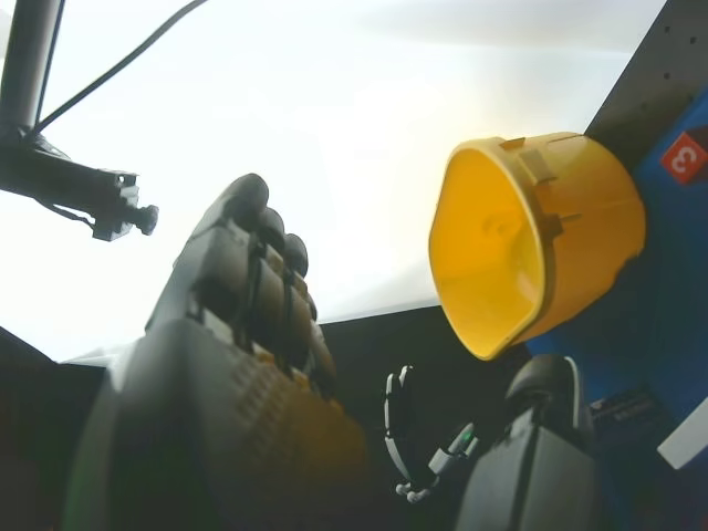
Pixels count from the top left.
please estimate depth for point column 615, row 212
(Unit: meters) Approx. 0.299 m
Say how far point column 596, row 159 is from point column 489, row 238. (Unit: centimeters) Approx. 16.4 cm
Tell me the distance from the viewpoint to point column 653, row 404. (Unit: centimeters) Approx. 35.8 cm
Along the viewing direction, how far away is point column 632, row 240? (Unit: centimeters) Approx. 31.1 cm
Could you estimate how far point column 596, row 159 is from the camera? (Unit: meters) Approx. 0.309 m
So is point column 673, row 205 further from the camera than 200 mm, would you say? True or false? True
